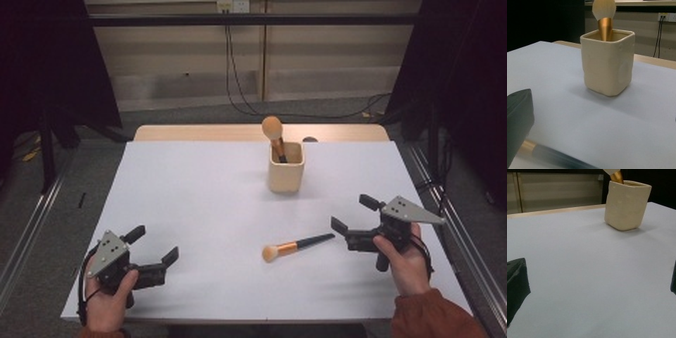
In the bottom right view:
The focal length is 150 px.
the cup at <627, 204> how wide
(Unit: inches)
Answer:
about 3.8 in
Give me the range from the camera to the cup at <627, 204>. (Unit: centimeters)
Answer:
about 34.9 cm
